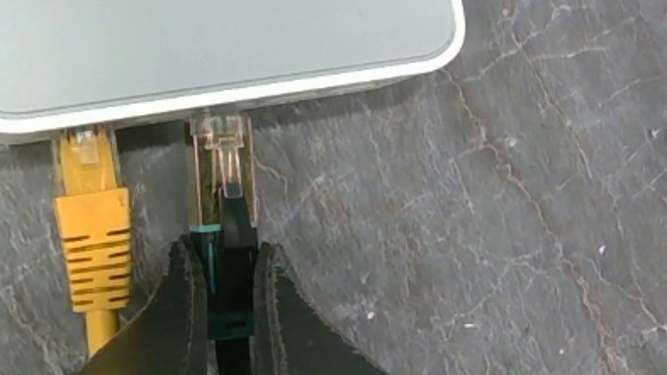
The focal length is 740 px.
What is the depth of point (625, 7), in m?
0.199
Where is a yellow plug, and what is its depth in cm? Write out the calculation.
Position in the image: (90, 206)
Edges: (63, 245), (130, 233)
Size in the image = sqrt((130 - 63)**2 + (245 - 233)**2) = 68 px
True size ~ 1.2 cm
Depth = focal length * true size / size in the image = 740 * 1.2 / 68 = 13.1 cm
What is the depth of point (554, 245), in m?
0.188
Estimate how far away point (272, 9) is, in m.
0.138
